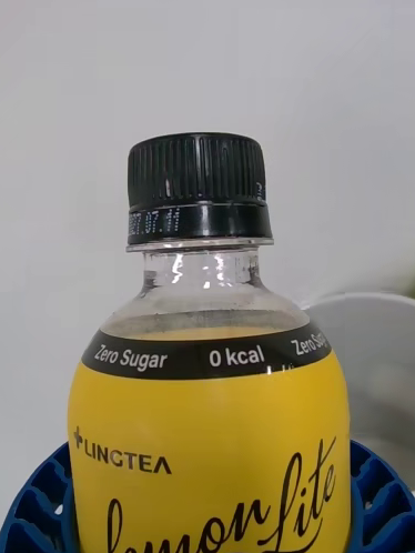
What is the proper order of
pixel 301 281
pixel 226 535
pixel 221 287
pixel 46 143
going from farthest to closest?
1. pixel 301 281
2. pixel 46 143
3. pixel 221 287
4. pixel 226 535

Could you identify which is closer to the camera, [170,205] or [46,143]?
[170,205]

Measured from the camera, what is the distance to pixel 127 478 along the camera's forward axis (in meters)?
0.078

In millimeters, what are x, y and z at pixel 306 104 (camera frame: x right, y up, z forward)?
(79, 135, 348)

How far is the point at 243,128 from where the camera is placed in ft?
1.121

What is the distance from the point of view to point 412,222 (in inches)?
16.70

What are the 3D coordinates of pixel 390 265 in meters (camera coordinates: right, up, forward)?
(0.188, 0.011, 0.443)

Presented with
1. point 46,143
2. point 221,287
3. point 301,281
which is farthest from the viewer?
point 301,281

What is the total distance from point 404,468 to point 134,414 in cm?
51.8

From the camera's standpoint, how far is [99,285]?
1.205 ft

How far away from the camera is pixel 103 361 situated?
8.7 cm

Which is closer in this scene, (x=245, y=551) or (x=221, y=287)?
(x=245, y=551)

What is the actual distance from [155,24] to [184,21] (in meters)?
0.020

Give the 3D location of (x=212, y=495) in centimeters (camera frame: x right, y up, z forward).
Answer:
(0.1, -3.8, 7.4)

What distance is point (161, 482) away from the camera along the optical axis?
0.247ft

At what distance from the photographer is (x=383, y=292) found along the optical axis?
459 millimetres

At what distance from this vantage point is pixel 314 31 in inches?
12.82

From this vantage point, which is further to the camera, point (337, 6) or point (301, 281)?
point (301, 281)

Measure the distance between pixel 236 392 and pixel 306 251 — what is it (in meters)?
0.344

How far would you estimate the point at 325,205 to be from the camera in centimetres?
39.0

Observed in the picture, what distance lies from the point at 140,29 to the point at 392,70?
20.1 centimetres

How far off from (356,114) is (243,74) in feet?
0.342

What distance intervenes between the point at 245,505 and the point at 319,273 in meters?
0.366
